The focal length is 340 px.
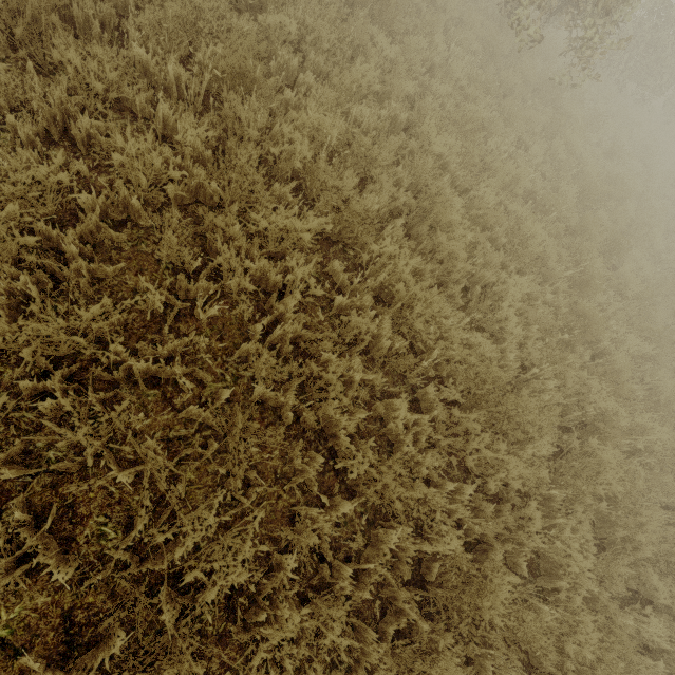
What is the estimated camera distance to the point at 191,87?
3.69 m

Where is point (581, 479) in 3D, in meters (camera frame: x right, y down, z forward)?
(3.03, 1.76, 4.19)

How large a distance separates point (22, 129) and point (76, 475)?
2774mm

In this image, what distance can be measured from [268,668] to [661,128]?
24.1 metres

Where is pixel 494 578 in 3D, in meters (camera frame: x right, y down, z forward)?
(1.46, 2.24, 3.13)

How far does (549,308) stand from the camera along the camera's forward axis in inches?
211

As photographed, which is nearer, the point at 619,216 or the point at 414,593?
the point at 414,593

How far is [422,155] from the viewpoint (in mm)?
5300

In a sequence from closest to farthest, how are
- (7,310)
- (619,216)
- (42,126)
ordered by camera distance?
(7,310)
(42,126)
(619,216)

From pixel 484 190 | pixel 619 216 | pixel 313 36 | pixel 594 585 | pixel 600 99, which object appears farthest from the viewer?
pixel 600 99

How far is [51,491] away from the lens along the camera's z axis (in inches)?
88.5

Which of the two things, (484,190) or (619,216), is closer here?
(484,190)

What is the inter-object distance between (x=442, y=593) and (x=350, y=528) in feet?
3.26

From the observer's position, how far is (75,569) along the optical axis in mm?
2177

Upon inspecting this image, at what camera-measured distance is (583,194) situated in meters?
7.72

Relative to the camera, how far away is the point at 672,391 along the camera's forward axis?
19.6 ft

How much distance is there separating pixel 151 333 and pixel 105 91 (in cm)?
253

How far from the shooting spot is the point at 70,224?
2.86m

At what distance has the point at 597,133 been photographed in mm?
9860

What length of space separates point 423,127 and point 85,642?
653 cm

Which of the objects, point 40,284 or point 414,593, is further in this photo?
point 414,593

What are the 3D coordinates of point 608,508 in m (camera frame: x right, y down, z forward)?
(3.74, 2.36, 4.64)

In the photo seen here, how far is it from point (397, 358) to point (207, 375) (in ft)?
6.94
